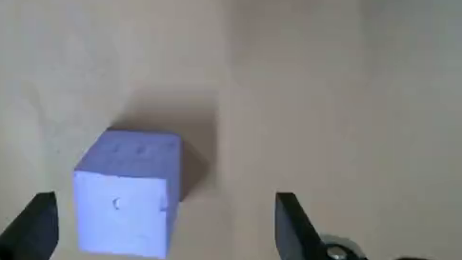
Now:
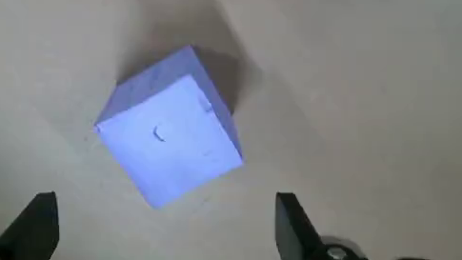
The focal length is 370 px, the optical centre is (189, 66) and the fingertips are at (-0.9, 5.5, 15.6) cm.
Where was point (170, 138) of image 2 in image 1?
[123, 211]
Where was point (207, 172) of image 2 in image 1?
[136, 249]
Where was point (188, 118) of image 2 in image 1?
[144, 206]
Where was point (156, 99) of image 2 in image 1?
[129, 180]
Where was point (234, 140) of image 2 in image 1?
[168, 239]
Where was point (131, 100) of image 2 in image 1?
[111, 166]
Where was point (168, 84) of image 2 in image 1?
[144, 174]
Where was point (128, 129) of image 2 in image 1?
[96, 188]
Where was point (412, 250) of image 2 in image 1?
out of view
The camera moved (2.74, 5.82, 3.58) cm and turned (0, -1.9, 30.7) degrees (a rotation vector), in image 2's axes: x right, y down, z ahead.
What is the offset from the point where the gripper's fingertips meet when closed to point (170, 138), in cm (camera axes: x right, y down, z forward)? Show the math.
Same point in image 1: (123, 211)
Lens distortion: small
Corrected for the turn = (123, 211) rotated by (0, 1.9, -30.7) degrees = (218, 221)
Disparity in y = 221 − 138 = 83 px
Pixels from centre = 221 − 66 = 155 px
Depth = (focal length × move down − pixels from centre × move ahead) ÷ disparity = (370 × 5.82 − 155 × 3.58) ÷ 83 = (2153.4 − 554.9) ÷ 83 = 1598.5 ÷ 83 = 19.3 cm
Right of the camera = (x − centre x) × depth ÷ focal length = (170 − 189) × 19.3 ÷ 370 = -1.0 cm
Down from the camera = (y − centre y) × depth ÷ focal length = (138 − 66) × 19.3 ÷ 370 = 3.8 cm
Offset = (right, down, depth) − fingertips = (-1.0, 3.8, 19.3) − (-0.9, 5.5, 15.6) = (-0.1, -1.7, 3.7) cm
Between the fingers? no
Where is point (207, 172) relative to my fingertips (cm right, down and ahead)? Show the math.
Same point in image 1: (136, 249)
Lens distortion: small
Corrected for the turn = (136, 249) rotated by (0, 1.9, -30.7) degrees = (249, 247)
Disparity in y = 247 − 172 = 75 px
Pixels from centre = 247 − 66 = 181 px
Depth = (focal length × move down − pixels from centre × move ahead) ÷ disparity = (370 × 5.82 − 181 × 3.58) ÷ 75 = (2153.4 − 647.98) ÷ 75 = 1505.42 ÷ 75 = 20.1 cm
Right of the camera = (x − centre x) × depth ÷ focal length = (207 − 189) × 20.1 ÷ 370 = 1.0 cm
Down from the camera = (y − centre y) × depth ÷ focal length = (172 − 66) × 20.1 ÷ 370 = 5.8 cm
Offset = (right, down, depth) − fingertips = (1.0, 5.8, 20.1) − (-0.9, 5.5, 15.6) = (1.9, 0.3, 4.5) cm
Between the fingers? no
